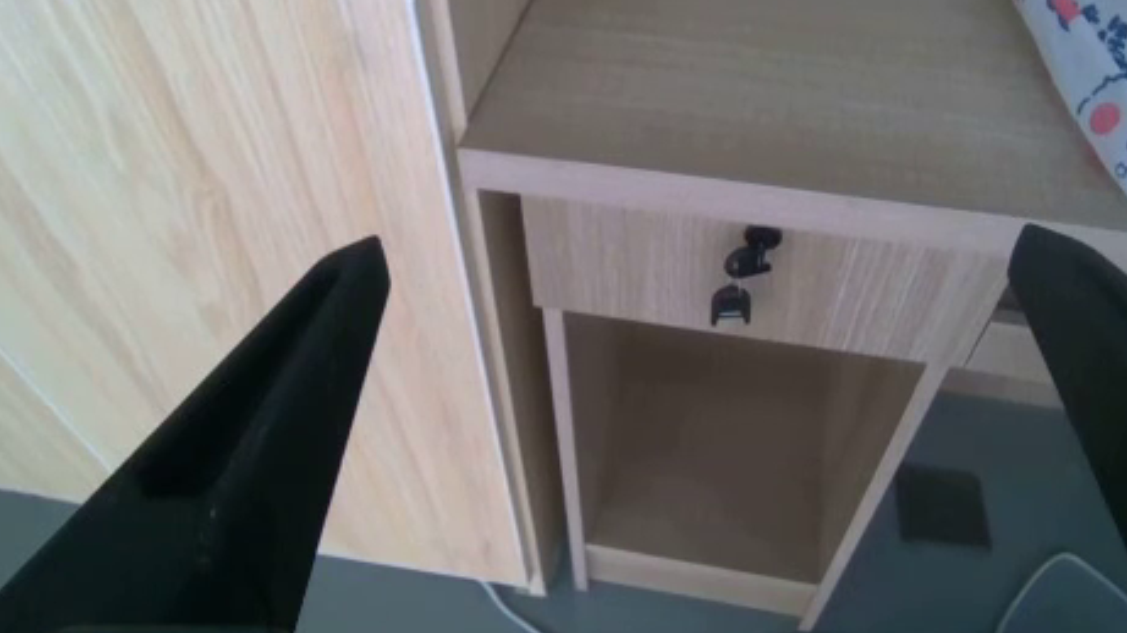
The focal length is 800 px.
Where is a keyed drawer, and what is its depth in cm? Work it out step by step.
Position in the image: (856, 294)
Endpoints: (530, 250), (988, 313)
Size in pixels = √((988 − 530)² + (313 − 250)²) = 462 px
Actual size ≈ 29.0 cm
Depth = focal length × actual size ÷ size in pixels = 800 × 29.0 ÷ 462 = 50.2 cm
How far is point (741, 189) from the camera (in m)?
0.433
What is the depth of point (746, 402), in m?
1.025
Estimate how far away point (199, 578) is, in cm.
7.4
